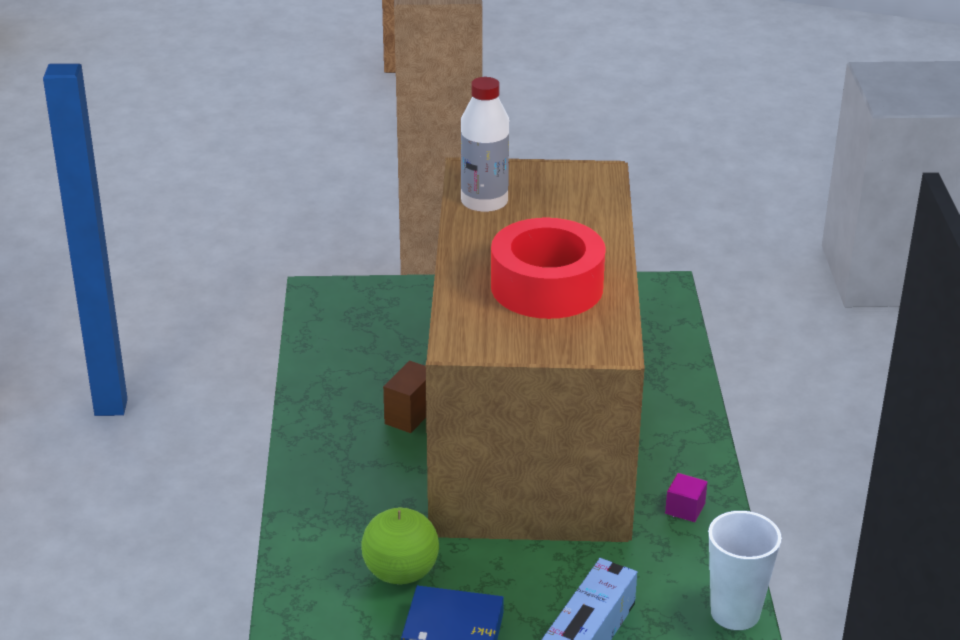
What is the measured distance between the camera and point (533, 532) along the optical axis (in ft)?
5.845

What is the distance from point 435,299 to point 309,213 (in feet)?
7.510

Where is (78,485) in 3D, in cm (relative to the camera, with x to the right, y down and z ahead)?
(-74.2, 30.6, 320.6)

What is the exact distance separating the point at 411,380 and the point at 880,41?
3199 mm

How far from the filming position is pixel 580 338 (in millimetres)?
1703

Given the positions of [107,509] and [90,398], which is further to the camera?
[90,398]

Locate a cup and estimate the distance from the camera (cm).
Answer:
(741,566), 162.3 cm

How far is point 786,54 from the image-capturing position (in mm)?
4709

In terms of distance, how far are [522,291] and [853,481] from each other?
1675 mm

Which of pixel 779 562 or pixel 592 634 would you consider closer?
pixel 592 634

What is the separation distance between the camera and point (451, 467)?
68.35 inches

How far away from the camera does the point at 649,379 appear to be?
201.7 cm

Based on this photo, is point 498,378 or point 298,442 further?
point 298,442

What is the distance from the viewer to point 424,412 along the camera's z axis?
194.7 cm

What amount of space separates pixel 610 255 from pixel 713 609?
0.388 meters

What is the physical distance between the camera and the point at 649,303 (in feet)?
7.043

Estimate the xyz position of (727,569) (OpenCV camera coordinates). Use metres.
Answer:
(0.233, 0.235, 1.633)

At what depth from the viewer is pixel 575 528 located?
177.7cm
